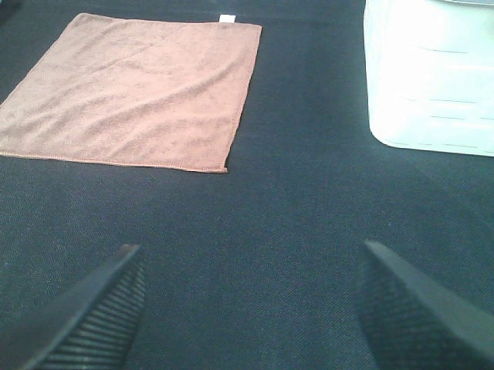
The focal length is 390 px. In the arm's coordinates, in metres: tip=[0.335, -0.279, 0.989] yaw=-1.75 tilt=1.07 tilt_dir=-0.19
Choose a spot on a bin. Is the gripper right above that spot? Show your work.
Bin: at (424, 77)
Going straight down, the gripper lands: below the image
Error right in the image ≈ 0.181 m
Error up in the image ≈ 0.262 m
Image right, in the arm's axes = (cos(yaw), sin(yaw)) = (cos(-1.75), sin(-1.75)) = (-0.178, -0.984)
Image up, in the arm's axes = (-sin(yaw), cos(yaw)) = (0.984, -0.178)
Move = error right × image right + error up × image up = 0.181 × (-0.178, -0.984) + 0.262 × (0.984, -0.178) = (0.226, -0.225) m
Goal = tip + move = (0.335, -0.279) + (0.226, -0.225) = (0.561, -0.504) m
Length of the move = √(0.226² + (-0.225)²) = 0.319 m
Lined up (within 0.02 m)? 0.319 ≥ 0.02, so no
